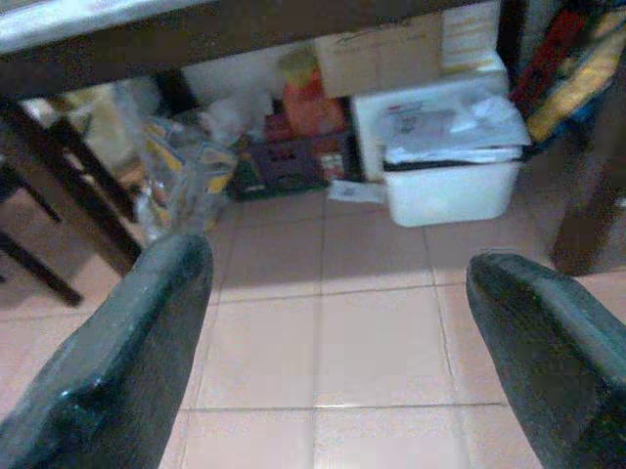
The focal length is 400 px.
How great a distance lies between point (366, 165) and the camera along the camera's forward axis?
115.8 centimetres

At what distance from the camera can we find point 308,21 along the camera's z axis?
503 millimetres

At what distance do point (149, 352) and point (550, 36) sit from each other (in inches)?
51.54

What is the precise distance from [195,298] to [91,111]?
126.1 centimetres

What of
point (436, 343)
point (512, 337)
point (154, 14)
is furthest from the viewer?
point (436, 343)

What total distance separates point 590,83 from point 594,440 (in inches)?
37.57

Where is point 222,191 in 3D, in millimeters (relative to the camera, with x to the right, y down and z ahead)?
(-262, -121, 1106)

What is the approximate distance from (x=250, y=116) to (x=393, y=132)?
0.475 m

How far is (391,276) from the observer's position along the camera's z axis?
0.954 m

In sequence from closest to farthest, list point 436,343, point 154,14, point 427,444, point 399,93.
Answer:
1. point 154,14
2. point 427,444
3. point 436,343
4. point 399,93

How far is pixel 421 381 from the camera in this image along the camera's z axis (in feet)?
2.572

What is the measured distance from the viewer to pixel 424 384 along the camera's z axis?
0.779 metres

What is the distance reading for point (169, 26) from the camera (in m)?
0.518

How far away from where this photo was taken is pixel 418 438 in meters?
0.721

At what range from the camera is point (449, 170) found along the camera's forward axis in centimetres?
87.3

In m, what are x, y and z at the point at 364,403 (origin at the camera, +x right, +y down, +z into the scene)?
(0.094, 0.333, 0.783)

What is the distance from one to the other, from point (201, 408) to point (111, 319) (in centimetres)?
88.9

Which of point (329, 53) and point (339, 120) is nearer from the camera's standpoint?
point (329, 53)

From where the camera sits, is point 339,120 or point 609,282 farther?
point 339,120

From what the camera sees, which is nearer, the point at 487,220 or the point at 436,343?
the point at 436,343

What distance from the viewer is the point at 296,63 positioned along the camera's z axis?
1.030 metres

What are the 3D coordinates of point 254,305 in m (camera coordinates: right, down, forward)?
(-0.153, 0.176, 0.987)
